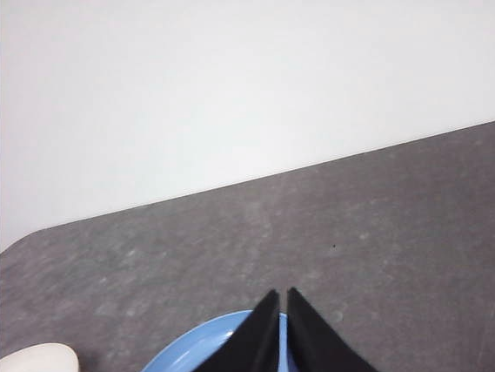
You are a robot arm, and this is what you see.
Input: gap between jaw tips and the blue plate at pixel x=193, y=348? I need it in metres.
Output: 0.326 metres.
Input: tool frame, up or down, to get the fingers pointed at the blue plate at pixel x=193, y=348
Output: Down.
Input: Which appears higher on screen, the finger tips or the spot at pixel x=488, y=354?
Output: The finger tips.
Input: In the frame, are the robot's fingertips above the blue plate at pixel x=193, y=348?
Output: Yes.
